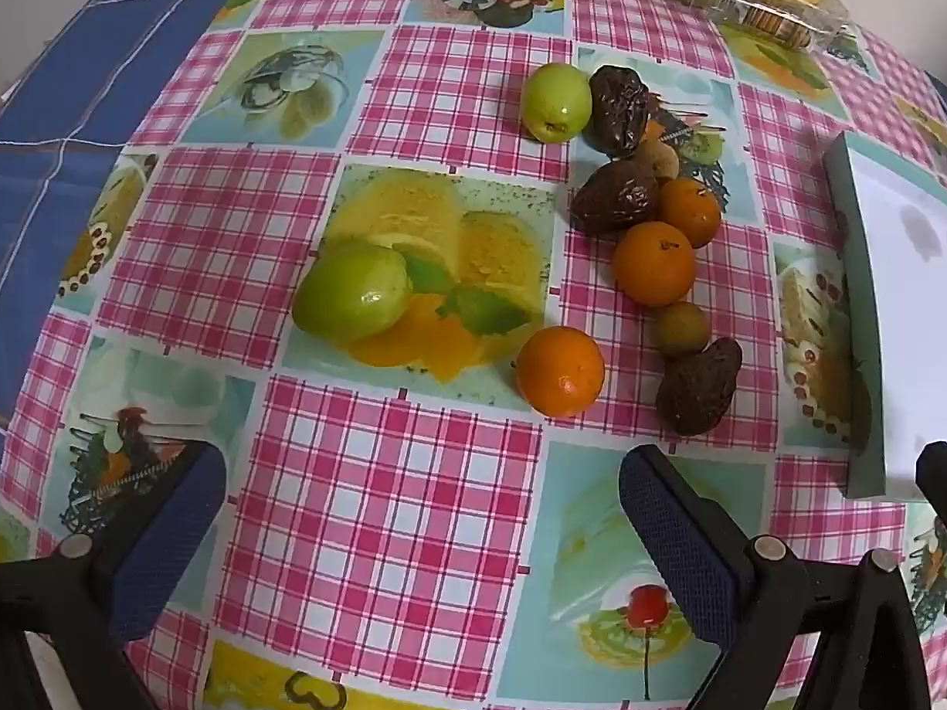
In standard pixel coordinates, does the green fruit at (x=356, y=289) have a smaller x-coordinate than the dark wrinkled fruit at (x=700, y=383)?

yes

Which direction would be a mistaken instruction for sliding from the green fruit at (x=356, y=289) over to the orange at (x=652, y=261) in this image, left or right?

left

